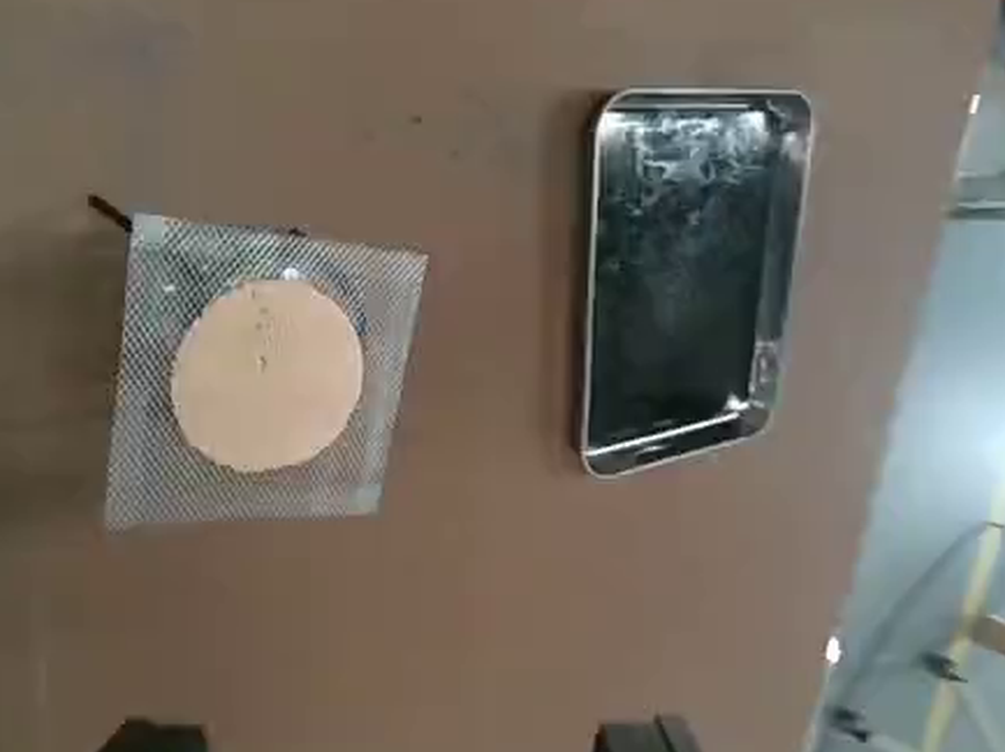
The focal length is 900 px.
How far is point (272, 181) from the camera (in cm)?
47.2
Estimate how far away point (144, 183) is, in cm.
44.0
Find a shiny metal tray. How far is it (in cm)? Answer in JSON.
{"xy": [698, 170], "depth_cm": 63.0}
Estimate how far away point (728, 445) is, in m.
0.744
